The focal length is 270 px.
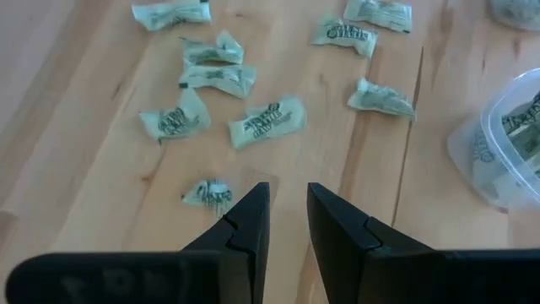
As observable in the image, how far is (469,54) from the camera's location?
241 mm

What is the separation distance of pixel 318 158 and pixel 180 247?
0.383ft

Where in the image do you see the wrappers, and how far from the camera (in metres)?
(266,121), 0.208 metres

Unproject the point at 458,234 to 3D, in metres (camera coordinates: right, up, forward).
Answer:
(0.141, -0.062, 0.201)

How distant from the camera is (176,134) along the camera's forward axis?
202 millimetres

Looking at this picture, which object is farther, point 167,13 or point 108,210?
point 167,13

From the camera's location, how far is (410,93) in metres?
0.23

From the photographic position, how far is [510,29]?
0.819 ft

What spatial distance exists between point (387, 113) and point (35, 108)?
10.65 inches

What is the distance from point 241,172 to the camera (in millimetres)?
202

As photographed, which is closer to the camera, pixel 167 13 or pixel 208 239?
pixel 208 239

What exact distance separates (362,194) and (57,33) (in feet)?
0.89

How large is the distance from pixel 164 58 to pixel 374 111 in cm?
17.3

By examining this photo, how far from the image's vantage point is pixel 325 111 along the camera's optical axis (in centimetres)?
21.8

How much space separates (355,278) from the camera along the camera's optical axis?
0.07 m

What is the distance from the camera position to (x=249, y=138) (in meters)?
0.21

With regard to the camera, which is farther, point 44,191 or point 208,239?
point 44,191

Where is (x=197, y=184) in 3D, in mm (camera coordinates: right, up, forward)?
(-48, -23, 190)
